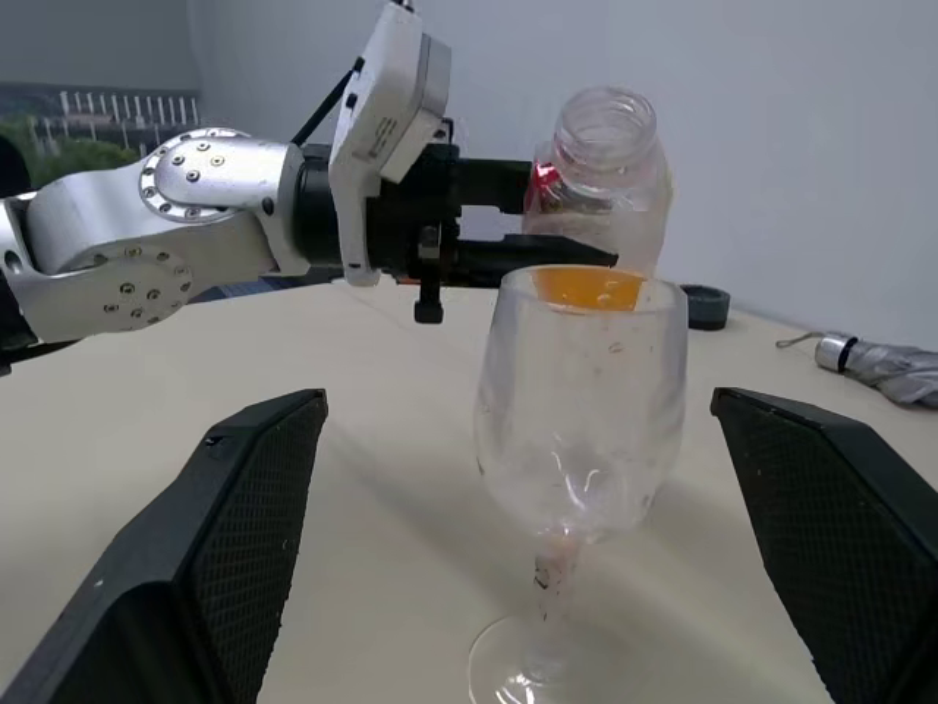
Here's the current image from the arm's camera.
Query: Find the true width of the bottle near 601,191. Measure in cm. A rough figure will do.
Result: 6 cm
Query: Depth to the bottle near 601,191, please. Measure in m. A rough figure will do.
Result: 0.24 m
